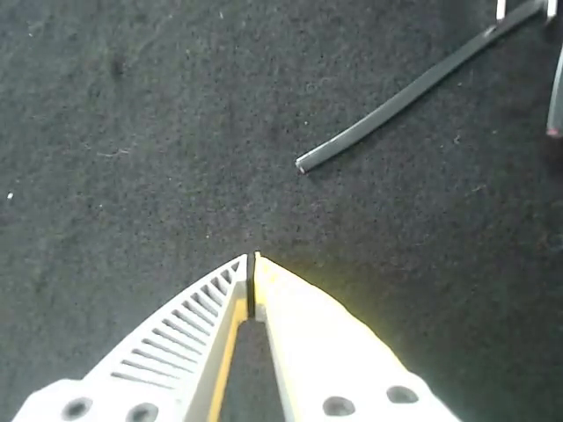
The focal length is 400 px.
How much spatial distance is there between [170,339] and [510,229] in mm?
96

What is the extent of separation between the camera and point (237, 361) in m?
0.128

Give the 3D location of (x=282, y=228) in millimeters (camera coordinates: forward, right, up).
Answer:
(128, 3, -7)

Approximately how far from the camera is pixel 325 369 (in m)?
0.079

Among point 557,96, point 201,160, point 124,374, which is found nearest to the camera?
point 124,374

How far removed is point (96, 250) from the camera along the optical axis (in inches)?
5.59

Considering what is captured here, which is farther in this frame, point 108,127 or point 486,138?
point 108,127

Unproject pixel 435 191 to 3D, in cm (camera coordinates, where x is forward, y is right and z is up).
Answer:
(11.9, 4.8, 0.4)

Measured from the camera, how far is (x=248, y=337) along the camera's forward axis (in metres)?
0.128

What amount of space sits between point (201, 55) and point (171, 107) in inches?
0.80

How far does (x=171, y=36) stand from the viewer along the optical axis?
140 millimetres

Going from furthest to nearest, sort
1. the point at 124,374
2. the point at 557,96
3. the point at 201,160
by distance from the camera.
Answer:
the point at 201,160
the point at 557,96
the point at 124,374

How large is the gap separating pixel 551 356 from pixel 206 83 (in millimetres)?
132

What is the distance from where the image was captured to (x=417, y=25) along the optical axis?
123 mm

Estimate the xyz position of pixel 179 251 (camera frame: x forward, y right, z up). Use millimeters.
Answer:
(135, -31, -15)

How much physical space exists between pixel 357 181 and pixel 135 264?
8.0 centimetres

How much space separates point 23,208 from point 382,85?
135mm

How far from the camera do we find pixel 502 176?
0.115 meters

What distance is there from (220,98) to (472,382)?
4.56 inches

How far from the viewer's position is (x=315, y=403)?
7.2 centimetres

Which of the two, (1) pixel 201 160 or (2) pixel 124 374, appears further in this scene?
(1) pixel 201 160

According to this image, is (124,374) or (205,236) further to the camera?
(205,236)

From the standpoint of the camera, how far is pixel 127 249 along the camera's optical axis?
0.139 meters
